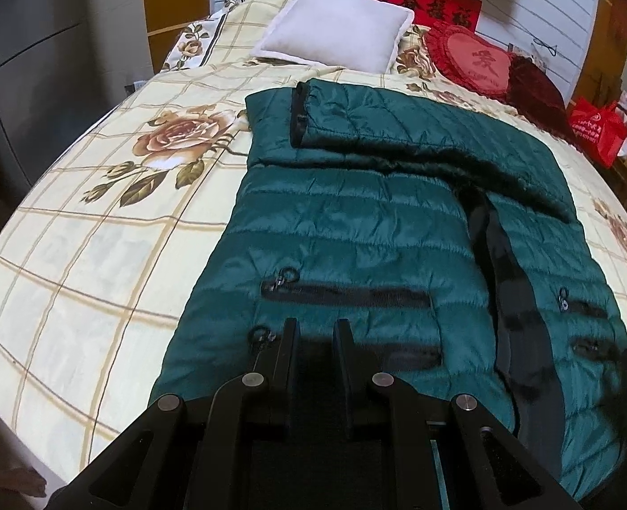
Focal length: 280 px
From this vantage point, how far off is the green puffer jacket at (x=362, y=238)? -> 20.6 cm
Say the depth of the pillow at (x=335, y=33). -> 58.6 cm
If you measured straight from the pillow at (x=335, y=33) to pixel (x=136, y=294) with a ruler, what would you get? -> 79.2 cm
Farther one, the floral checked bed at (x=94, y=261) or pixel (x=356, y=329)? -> the floral checked bed at (x=94, y=261)
